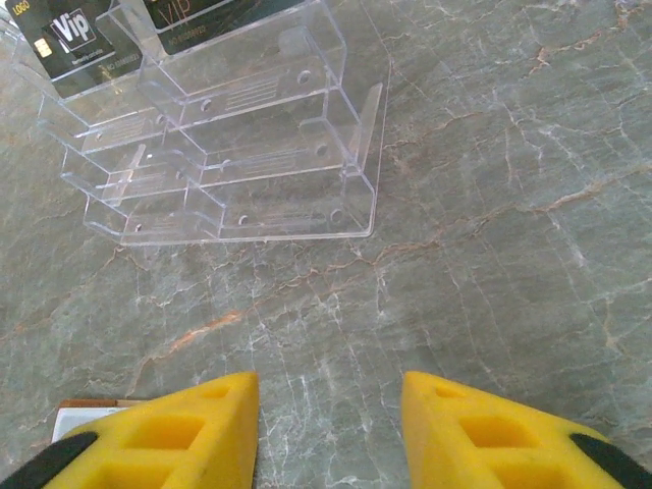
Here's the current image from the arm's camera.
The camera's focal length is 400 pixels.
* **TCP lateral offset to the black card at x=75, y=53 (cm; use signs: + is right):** -14
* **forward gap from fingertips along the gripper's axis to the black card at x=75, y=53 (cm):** 18
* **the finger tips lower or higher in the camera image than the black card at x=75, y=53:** lower
